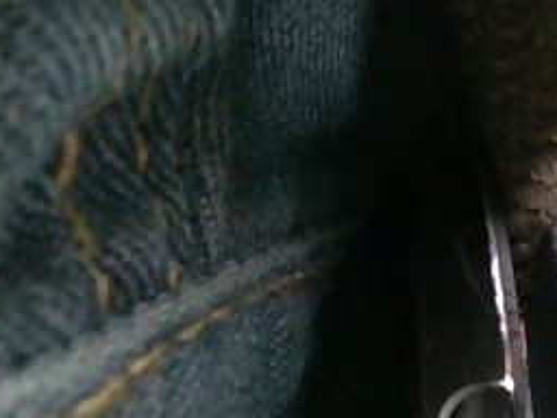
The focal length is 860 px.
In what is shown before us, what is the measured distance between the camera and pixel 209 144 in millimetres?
66

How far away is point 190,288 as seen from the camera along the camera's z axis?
0.07m

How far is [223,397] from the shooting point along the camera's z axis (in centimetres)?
7.2

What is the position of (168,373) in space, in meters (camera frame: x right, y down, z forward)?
(-0.008, 0.011, 0.066)

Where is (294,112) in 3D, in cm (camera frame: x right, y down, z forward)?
(0.1, -0.8, 7.1)

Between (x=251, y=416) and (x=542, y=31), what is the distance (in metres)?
0.04

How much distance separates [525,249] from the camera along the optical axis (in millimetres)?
74

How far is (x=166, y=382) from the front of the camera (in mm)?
66

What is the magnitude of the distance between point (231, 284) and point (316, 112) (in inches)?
0.61

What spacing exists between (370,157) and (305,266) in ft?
0.04

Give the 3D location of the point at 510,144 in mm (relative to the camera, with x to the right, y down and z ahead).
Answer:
(19, -5, 72)

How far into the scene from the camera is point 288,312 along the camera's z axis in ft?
0.25

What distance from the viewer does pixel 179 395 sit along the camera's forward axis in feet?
0.22

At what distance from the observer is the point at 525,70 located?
65mm

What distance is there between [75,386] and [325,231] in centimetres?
2.7

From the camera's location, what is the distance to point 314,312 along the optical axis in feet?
0.26

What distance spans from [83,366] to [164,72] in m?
0.02
